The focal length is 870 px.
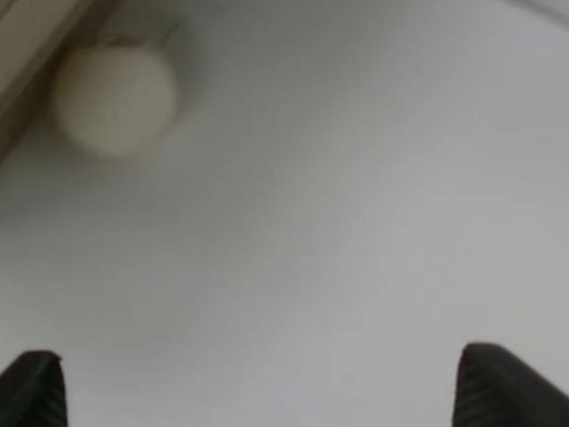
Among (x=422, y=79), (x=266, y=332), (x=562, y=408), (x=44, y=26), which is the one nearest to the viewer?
(x=562, y=408)

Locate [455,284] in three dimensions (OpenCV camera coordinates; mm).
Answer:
(55, 23, 284)

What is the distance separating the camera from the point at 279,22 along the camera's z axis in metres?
0.32

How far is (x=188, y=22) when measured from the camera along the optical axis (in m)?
0.31

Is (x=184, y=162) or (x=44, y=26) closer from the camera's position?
(x=44, y=26)

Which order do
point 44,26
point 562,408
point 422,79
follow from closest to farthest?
point 562,408 → point 44,26 → point 422,79

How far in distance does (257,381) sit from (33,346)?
2.81 inches

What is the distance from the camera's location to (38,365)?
0.11 m

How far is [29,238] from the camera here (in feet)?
0.93

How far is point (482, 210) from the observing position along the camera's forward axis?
11.55 inches

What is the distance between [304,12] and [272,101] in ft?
0.12

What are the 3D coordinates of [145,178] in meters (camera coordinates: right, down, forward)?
(-0.047, -0.012, 0.292)

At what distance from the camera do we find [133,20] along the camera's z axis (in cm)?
31.3

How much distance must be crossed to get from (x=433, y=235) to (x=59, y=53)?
140 millimetres

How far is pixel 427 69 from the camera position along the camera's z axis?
1.018ft

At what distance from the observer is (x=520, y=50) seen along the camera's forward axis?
1.031 feet

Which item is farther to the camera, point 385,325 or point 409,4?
point 409,4

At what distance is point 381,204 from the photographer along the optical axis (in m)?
0.29

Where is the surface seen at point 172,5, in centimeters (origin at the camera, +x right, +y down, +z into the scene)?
(-4.1, -7.7, 31.6)

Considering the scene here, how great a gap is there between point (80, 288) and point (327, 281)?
80 millimetres

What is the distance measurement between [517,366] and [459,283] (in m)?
0.18

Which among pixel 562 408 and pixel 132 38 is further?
pixel 132 38

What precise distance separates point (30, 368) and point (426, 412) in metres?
0.18
